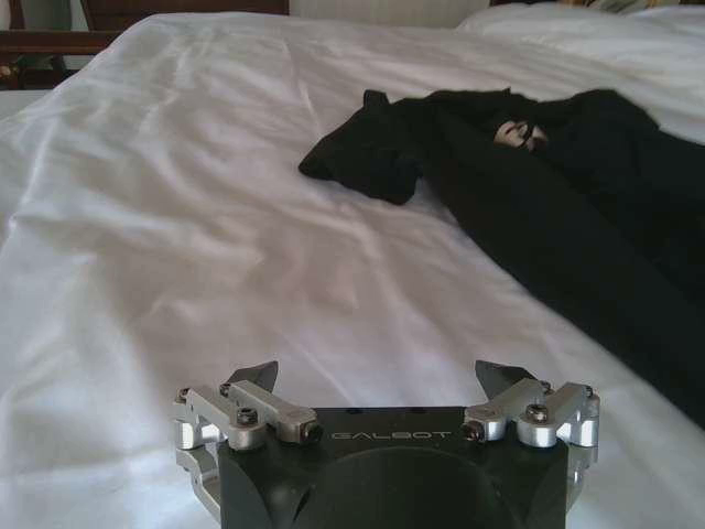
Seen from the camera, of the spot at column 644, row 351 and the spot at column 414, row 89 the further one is the spot at column 414, row 89.
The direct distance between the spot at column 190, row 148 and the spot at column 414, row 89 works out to 16 in.
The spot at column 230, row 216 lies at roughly 14 in from the camera.
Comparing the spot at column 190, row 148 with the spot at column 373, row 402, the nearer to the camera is the spot at column 373, row 402.
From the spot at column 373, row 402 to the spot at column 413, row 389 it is 1 in.
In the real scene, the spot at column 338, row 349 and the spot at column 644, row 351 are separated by 7 in, point to point.
